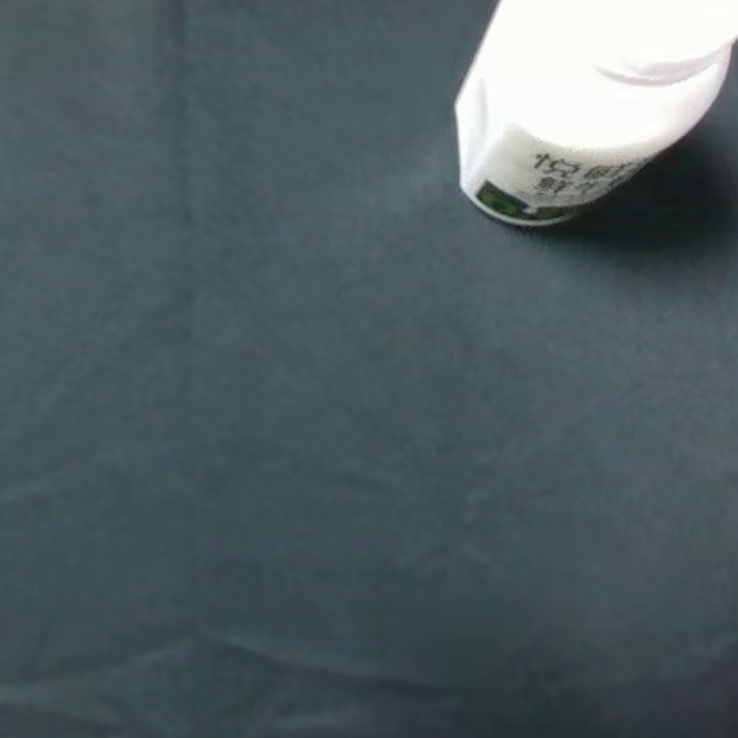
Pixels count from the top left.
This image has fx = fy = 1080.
**Question:** Give me the depth of the bottle. (Unit: mm) Leave out the unit.
**Answer:** 240

**Question:** Follow the gripper's pointing line: does it get within 50 millimeters of the bottle?
**Answer:** no

